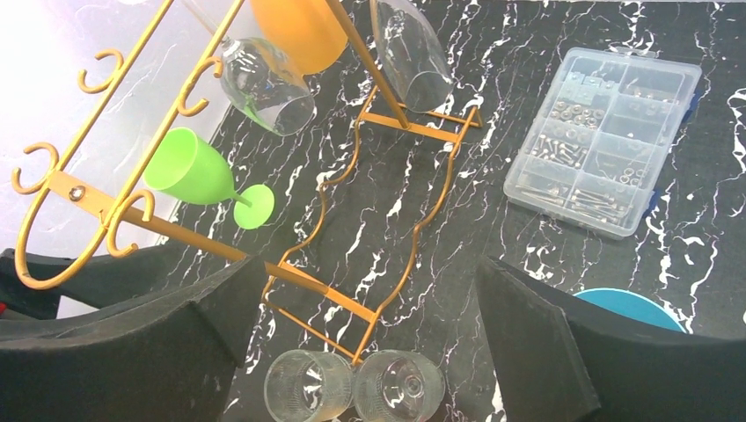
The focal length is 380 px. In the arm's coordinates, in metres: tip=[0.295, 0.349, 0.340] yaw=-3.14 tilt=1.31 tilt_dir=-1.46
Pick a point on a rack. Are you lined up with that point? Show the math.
Rack: at (115, 210)
Spot straight below the gripper: (472, 338)
Gap right in the picture ≈ -0.125 m
Gap up in the picture ≈ 0.035 m
Picture right, in the arm's axes = (cos(yaw), sin(yaw)) = (cos(-3.14), sin(-3.14)) = (-1.000, -0.002)
Picture up, in the arm's axes = (-sin(yaw), cos(yaw)) = (0.002, -1.000)
Move = gap right * picture right + gap up * picture up = -0.125 * (-1.000, -0.002) + 0.035 * (0.002, -1.000) = (0.125, -0.035) m
Target = tip + move = (0.295, 0.349) + (0.125, -0.035) = (0.420, 0.314) m
Length of the move = sqrt(0.125^2 + (-0.035)^2) = 0.130 m
Lined up (within 0.02 m)? 0.130 >= 0.02, so no
